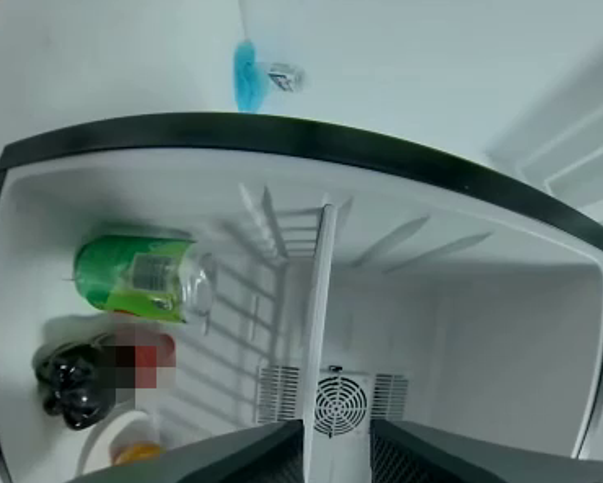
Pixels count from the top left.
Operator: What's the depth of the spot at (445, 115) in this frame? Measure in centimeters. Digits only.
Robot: 60.4
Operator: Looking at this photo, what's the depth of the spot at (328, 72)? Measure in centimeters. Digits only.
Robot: 58.8
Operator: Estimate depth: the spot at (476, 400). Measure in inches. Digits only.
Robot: 7.2
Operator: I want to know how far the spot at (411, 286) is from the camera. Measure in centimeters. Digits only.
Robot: 30.1
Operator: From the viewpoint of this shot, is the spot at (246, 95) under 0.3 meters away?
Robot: No
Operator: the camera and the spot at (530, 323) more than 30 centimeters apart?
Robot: No
